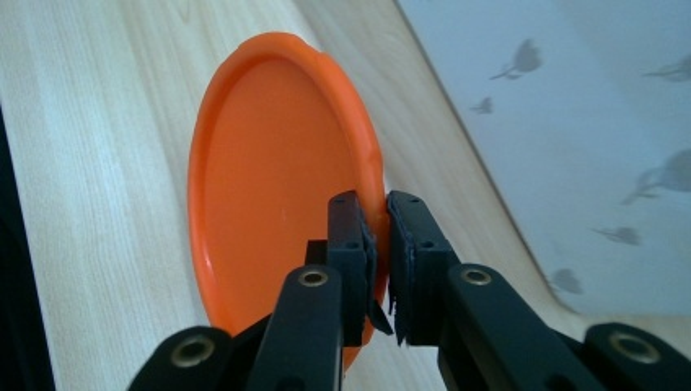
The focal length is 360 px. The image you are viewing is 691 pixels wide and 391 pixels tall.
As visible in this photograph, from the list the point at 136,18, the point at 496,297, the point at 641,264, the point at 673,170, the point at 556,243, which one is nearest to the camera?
the point at 496,297

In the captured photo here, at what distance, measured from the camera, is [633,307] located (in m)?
0.198

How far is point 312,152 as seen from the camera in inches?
6.11

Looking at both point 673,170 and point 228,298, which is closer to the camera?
point 673,170

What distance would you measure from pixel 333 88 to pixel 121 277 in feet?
0.582

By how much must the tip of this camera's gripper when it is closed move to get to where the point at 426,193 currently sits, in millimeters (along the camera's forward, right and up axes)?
(144, 50, 8)

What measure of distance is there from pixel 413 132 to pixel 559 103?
0.333ft

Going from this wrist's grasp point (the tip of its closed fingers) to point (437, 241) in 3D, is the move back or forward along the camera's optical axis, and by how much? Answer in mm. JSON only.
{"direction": "back", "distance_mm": 33}

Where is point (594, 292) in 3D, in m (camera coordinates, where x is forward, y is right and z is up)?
(0.216, 0.153, -0.060)

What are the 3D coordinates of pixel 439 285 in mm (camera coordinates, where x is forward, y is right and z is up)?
(76, 20, -19)

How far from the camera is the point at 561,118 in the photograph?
196 mm

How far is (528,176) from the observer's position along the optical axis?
230 mm

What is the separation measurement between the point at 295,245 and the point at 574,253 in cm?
17.2

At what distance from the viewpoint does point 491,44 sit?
0.225 metres

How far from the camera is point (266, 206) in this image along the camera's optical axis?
0.587ft

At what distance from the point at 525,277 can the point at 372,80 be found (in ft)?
0.607

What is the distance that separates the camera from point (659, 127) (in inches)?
6.07

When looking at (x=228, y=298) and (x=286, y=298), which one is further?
(x=228, y=298)

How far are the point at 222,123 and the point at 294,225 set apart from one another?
77 mm

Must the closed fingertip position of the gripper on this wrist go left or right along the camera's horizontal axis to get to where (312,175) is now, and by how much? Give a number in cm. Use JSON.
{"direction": "left", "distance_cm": 2.3}

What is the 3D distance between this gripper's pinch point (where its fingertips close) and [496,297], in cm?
5.4

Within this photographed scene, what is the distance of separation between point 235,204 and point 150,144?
3.44 inches

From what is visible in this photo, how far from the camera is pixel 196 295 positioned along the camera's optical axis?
0.210m

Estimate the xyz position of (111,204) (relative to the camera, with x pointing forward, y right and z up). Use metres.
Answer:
(0.217, -0.144, -0.006)

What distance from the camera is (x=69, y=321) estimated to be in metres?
0.195

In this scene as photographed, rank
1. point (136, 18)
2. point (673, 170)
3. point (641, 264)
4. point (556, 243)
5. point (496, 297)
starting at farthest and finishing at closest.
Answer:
point (136, 18) → point (556, 243) → point (641, 264) → point (673, 170) → point (496, 297)

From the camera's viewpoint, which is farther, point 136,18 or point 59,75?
point 136,18
